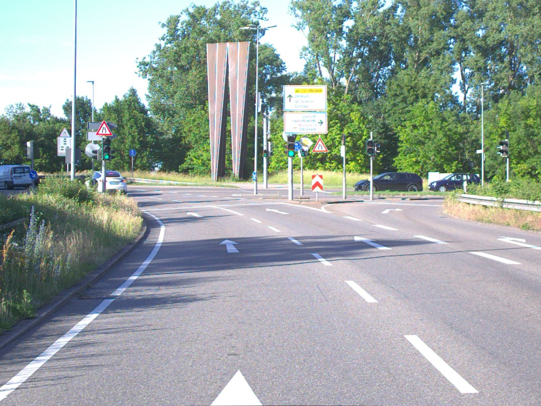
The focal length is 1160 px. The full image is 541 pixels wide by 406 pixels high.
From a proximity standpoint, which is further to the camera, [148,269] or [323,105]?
[323,105]

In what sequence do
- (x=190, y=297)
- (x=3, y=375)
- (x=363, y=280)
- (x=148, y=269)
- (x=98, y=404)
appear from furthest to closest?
1. (x=148, y=269)
2. (x=363, y=280)
3. (x=190, y=297)
4. (x=3, y=375)
5. (x=98, y=404)

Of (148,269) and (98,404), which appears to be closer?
(98,404)

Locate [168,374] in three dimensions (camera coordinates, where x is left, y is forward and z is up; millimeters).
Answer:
(790, 8958, -1314)

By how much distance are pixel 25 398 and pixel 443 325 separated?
5.08 m

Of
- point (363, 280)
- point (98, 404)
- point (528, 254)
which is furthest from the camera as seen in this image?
point (528, 254)

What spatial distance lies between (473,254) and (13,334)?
12.4 metres

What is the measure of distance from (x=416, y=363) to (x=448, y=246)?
48.4 ft

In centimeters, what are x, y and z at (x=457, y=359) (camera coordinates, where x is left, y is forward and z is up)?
(-155, 961, -129)

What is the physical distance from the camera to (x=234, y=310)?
13277 mm

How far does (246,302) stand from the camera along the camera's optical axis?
553 inches

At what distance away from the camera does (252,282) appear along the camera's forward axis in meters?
16.6

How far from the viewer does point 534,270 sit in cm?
1828

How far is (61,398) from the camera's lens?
7925 mm

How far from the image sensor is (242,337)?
10.9 m

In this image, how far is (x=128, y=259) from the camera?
70.4 feet

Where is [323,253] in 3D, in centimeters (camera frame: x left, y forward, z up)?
(-103, 2237, -96)

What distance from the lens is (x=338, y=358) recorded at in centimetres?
969

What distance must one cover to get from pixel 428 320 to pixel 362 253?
10.2 meters

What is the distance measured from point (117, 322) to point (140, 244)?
1284cm

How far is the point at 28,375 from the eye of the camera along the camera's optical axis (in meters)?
8.91

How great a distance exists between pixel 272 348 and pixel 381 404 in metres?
2.75

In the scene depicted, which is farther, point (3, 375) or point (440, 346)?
point (440, 346)
